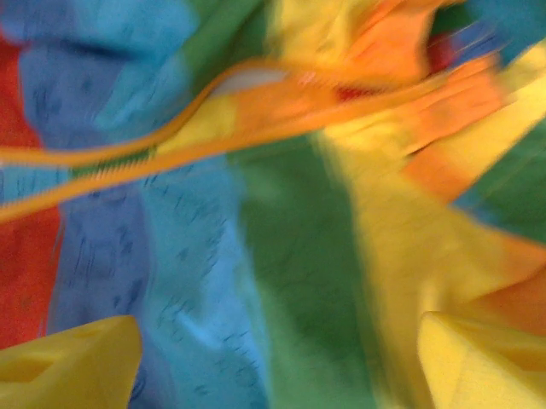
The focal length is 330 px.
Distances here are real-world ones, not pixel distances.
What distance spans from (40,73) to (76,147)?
49mm

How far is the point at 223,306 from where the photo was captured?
0.490ft

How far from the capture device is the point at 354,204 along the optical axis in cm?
15.1

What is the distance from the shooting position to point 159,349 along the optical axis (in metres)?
0.157

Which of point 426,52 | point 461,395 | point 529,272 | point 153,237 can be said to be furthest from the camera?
point 153,237

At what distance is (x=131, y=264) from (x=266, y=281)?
0.079 meters

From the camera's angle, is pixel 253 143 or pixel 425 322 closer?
pixel 425 322

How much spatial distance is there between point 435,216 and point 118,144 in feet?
0.542

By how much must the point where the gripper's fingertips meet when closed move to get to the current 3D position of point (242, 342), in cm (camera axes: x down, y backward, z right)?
(2.5, -5.1, -1.5)

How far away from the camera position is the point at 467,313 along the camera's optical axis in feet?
0.412

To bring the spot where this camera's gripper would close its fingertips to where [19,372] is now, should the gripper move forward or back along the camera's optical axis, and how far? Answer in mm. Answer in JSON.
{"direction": "back", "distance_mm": 24}

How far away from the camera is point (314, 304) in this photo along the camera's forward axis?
0.136 m

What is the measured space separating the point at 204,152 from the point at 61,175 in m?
0.091

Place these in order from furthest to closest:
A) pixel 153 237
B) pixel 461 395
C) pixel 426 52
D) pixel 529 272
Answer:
pixel 153 237, pixel 426 52, pixel 529 272, pixel 461 395

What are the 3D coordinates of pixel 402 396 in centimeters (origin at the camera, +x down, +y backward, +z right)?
(7.1, -12.2, 4.7)

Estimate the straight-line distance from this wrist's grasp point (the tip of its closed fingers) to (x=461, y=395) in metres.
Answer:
0.046

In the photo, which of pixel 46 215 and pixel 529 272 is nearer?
pixel 529 272

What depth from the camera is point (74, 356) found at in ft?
0.223

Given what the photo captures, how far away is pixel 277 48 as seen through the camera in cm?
16.9

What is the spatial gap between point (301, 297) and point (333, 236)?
0.030 m

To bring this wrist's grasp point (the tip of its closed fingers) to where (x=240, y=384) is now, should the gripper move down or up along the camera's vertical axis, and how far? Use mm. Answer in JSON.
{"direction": "down", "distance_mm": 44}

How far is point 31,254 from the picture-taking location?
0.610 ft

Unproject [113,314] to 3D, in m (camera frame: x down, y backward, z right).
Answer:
(0.057, -0.169, -0.083)

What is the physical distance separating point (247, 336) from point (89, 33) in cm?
18.8

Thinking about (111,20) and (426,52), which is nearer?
(426,52)

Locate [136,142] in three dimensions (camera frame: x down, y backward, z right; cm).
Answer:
(-3.4, -18.2, -7.6)

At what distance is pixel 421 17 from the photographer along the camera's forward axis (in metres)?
0.144
